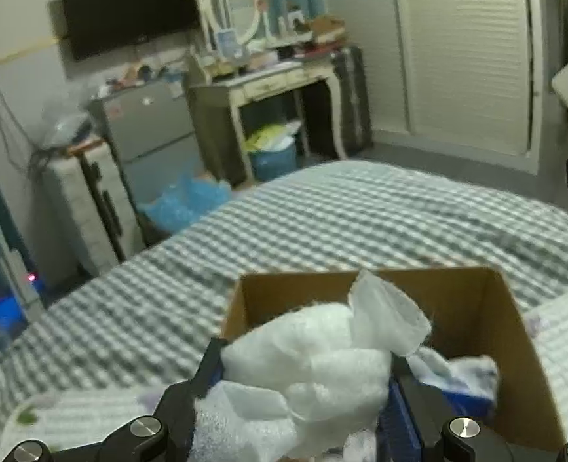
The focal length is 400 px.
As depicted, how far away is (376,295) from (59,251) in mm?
2098

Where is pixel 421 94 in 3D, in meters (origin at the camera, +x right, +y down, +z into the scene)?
(0.844, -0.854, 2.315)

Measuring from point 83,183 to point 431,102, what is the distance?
1.982 meters

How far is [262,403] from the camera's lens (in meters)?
0.083

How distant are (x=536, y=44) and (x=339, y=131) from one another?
128.6 cm

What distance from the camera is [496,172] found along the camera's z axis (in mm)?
2063

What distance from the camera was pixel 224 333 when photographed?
27.4 centimetres

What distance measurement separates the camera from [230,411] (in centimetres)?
8.2

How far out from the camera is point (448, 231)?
1.593 ft

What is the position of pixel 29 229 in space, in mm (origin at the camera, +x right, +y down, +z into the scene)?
(-1262, -20, 1719)

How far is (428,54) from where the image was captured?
214.4 cm

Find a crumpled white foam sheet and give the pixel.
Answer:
[305, 385]

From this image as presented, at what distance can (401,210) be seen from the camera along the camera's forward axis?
54.8 cm

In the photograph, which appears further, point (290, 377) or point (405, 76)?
point (405, 76)

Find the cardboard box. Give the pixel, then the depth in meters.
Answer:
(521, 332), 0.247 meters

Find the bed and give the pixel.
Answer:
[371, 215]

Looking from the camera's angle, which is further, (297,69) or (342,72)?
(342,72)

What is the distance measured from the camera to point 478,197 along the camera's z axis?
21.17 inches

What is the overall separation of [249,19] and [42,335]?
222.8 centimetres

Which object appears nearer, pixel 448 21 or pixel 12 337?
pixel 12 337
